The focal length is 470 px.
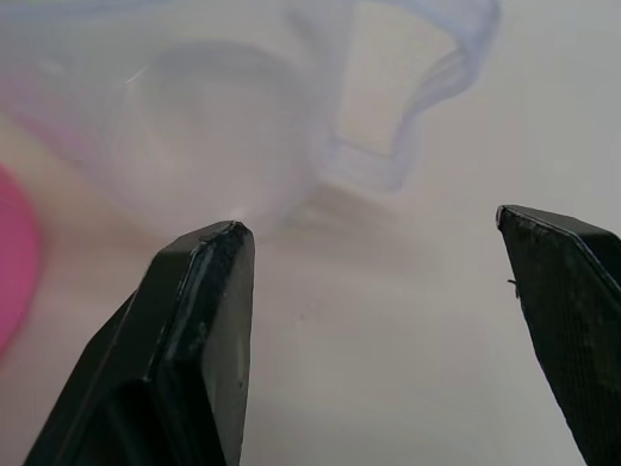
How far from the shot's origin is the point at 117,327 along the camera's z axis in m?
0.064

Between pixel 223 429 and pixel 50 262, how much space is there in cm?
11.6

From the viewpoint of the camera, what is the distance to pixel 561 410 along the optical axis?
2.99 inches

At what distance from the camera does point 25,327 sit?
14.9cm

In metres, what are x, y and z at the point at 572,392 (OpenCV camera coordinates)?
(0.040, 0.025, 0.072)

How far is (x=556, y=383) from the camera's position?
77mm

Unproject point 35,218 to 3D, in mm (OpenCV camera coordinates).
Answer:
(-93, -5, 159)

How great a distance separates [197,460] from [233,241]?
0.034 metres

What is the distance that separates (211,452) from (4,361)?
0.373 feet

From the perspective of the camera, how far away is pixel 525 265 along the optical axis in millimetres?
89

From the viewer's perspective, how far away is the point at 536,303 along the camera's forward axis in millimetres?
84

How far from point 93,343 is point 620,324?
0.070 metres

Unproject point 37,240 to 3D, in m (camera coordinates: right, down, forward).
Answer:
(-0.090, 0.002, 0.157)

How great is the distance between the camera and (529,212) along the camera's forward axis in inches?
3.68

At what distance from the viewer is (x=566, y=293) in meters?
0.073

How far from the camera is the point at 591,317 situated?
6.7cm

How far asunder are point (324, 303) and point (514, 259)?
0.201 feet
